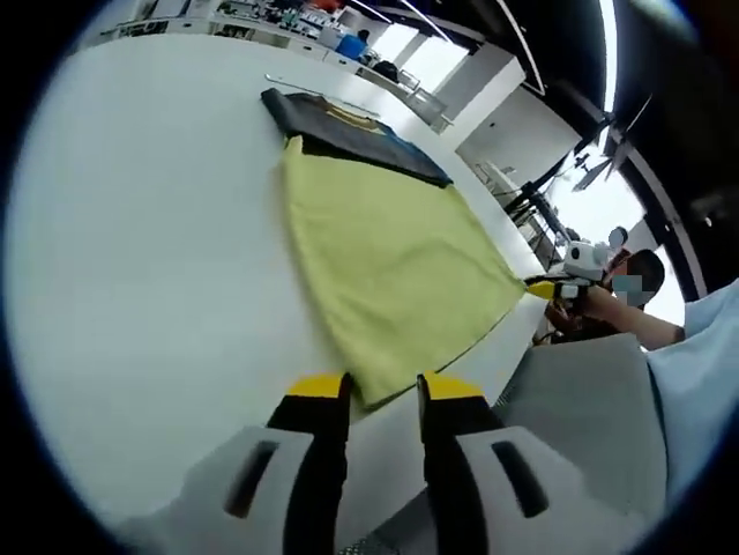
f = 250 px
- Estimate depth: the dark template near (x=346, y=128). Measure in millimeters. Roughly is fine.
= 312
- Depth estimate for pixel (x=543, y=368), please. Measure in millimeters. Roughly is fine.
= 236
- I'm wondering how far pixel (x=180, y=198) is from the dark template near (x=346, y=128). Measure in millimeters. Roughly is fine.
= 269
- Quick one: depth of pixel (x=553, y=126) (millimeters)? Roughly is fine.
= 3205
